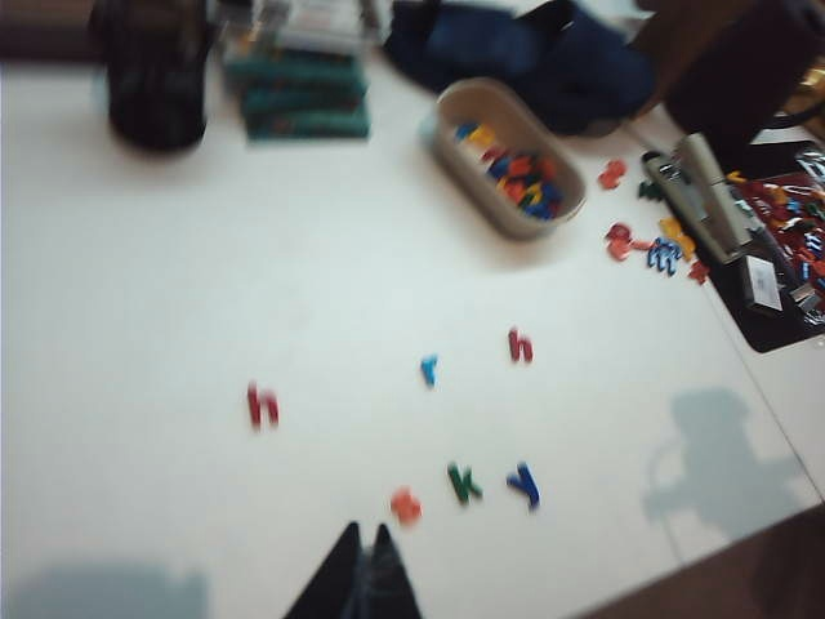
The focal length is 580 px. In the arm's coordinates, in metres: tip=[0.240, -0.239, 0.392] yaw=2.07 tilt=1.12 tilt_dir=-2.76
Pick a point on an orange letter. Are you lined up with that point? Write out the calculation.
Orange letter: pixel (406, 507)
Where the gripper would land, going straight down: below the picture
Gap right in the picture ≈ 0.091 m
Gap up in the picture ≈ 0.110 m
Picture right, in the arm's axes = (cos(yaw), sin(yaw)) = (cos(2.07), sin(2.07)) = (-0.479, 0.878)
Picture up, in the arm's axes = (-sin(yaw), cos(yaw)) = (-0.878, -0.479)
Move = gap right × picture right + gap up × picture up = 0.091 × (-0.479, 0.878) + 0.110 × (-0.878, -0.479) = (-0.140, 0.027) m
Goal = tip + move = (0.240, -0.239) + (-0.140, 0.027) = (0.100, -0.212) m
Length of the move = √((-0.140)² + 0.027²) = 0.143 m
Lined up (within 0.02 m)? 0.143 ≥ 0.02, so no
